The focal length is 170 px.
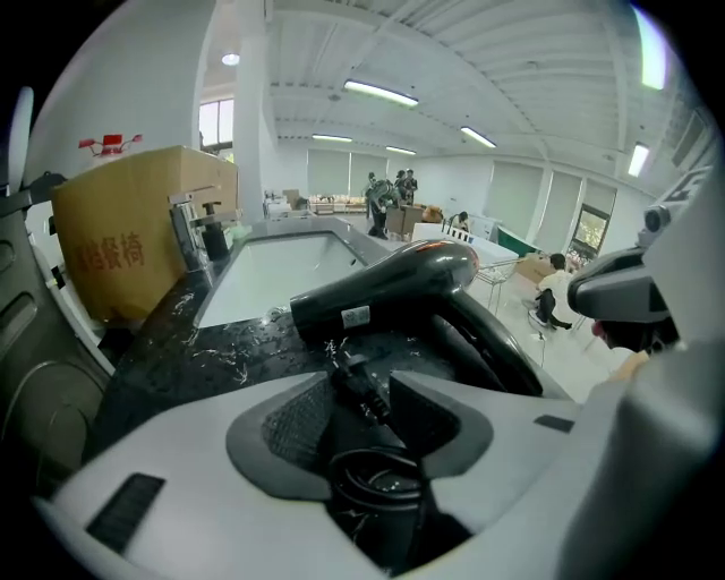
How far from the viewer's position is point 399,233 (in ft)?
11.125

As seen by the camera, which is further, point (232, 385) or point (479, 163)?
point (479, 163)

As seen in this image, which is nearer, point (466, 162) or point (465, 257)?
point (465, 257)

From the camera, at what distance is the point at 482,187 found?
138.42 inches

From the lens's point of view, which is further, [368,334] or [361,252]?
[361,252]

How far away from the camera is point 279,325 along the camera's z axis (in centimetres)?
18.9

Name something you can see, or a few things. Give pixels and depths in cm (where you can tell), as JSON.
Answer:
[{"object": "cardboard box", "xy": [137, 232]}, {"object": "faucet", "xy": [187, 228]}, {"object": "dryer", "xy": [397, 289], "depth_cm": 16.1}]

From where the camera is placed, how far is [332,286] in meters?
0.162

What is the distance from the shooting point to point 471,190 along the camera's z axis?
3.760 meters

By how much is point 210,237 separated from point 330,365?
442mm

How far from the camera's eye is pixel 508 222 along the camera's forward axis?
326.2 centimetres

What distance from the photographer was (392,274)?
16.3 cm

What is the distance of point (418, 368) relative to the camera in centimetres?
14.8

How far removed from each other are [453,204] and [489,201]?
3.393 ft

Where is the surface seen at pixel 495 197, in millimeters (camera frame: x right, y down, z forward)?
(3378, -2275, 3349)

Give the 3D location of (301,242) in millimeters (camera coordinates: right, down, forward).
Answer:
(-192, -146, 528)

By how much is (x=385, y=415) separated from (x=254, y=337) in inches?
6.15

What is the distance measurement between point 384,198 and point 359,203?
2.169m
